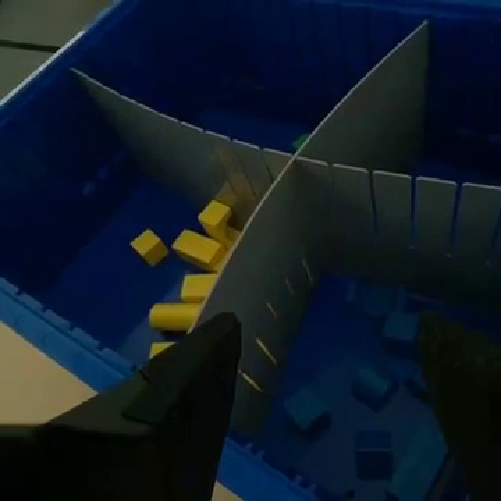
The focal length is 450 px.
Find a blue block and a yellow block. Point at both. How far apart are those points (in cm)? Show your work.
Blue block: at (373, 439), depth ≈ 40.1 cm
Yellow block: at (146, 244), depth ≈ 56.2 cm
Gap in the image plane ≈ 31.0 cm
Depth gap = 56.2 − 40.1 = 16.1 cm
Distance = √(gap in the image plane² + depth gap²) = √(31.0² + 16.1²) = 34.9 cm
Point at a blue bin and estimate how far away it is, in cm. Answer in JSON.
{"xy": [20, 213], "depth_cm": 51.4}
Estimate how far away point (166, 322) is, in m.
0.496
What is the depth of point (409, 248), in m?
0.396
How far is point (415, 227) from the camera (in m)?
0.372
